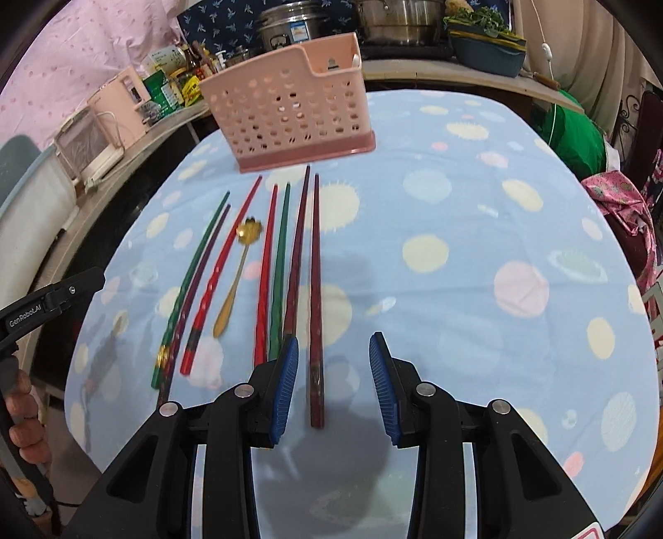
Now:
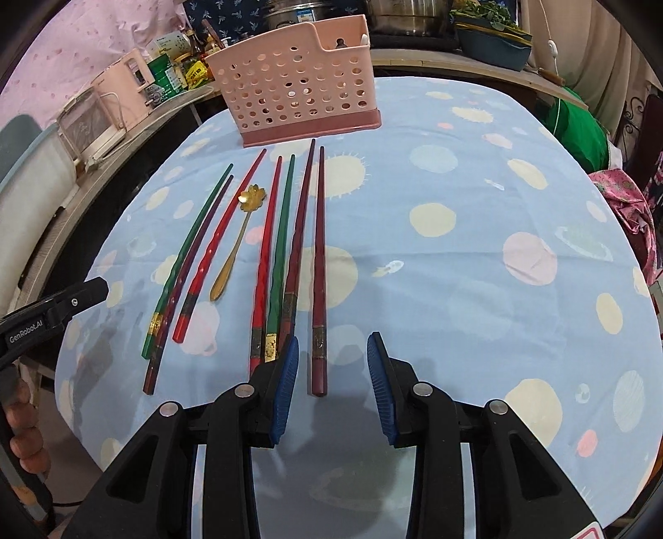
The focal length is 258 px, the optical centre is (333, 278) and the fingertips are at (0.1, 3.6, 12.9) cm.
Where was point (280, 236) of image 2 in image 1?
[278, 272]
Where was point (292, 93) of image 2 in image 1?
[285, 118]
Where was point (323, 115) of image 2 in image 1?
[317, 140]
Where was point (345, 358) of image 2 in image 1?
[340, 394]
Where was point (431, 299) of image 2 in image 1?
[422, 336]
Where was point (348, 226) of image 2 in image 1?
[342, 262]
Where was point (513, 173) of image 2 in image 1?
[507, 196]
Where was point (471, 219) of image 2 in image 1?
[464, 250]
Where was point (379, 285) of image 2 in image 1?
[373, 323]
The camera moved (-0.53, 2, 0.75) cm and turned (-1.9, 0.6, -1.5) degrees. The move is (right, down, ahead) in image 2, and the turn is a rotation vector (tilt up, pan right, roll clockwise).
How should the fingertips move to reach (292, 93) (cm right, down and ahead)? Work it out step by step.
In image 1: (285, 118)
Lens distortion: too large to triangulate
Depth by eye ~ 23.0 cm
Right of the camera ~ -4.6 cm
Down from the camera ~ -20.7 cm
Offset = (right, down, depth) - fingertips = (-4.6, -20.7, 23.0) - (0.1, 3.6, 12.9) = (-4.7, -24.3, 10.1) cm
Between the fingers? no
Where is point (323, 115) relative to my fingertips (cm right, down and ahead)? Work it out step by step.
In image 1: (317, 140)
Lens distortion: too large to triangulate
Depth by eye ~ 25.4 cm
Right of the camera ~ -1.1 cm
Down from the camera ~ -18.9 cm
Offset = (right, down, depth) - fingertips = (-1.1, -18.9, 25.4) - (0.1, 3.6, 12.9) = (-1.2, -22.5, 12.5) cm
Between the fingers? no
